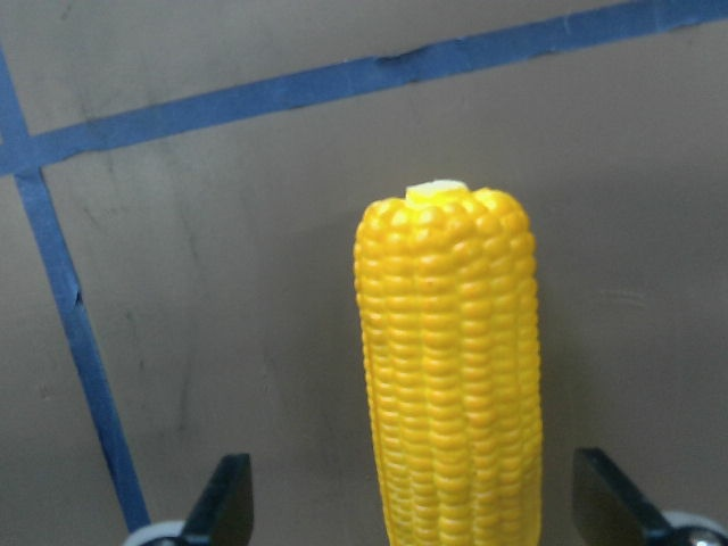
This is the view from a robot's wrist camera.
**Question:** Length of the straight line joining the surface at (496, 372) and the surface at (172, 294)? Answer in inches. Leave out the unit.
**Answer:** 4.4

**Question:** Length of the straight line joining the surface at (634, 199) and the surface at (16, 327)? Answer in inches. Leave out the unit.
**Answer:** 8.4

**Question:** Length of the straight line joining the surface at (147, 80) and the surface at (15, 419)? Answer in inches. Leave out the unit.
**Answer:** 5.3

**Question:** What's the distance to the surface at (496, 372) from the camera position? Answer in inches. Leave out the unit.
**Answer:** 5.1

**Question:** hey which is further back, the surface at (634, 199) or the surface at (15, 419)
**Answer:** surface at (15, 419)

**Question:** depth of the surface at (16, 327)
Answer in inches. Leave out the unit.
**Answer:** 7.4

